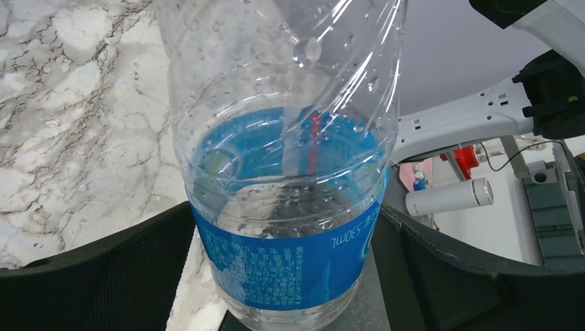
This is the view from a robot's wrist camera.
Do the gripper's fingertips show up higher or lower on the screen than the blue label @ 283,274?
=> Higher
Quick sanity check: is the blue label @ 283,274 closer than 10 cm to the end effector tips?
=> Yes
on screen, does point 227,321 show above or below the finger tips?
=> Below
